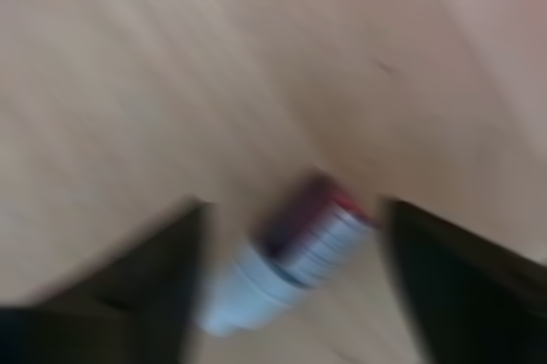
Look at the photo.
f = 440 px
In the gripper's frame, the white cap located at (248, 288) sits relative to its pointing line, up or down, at 1.2 centimeters down.
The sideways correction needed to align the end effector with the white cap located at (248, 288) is 1.2 centimeters left.
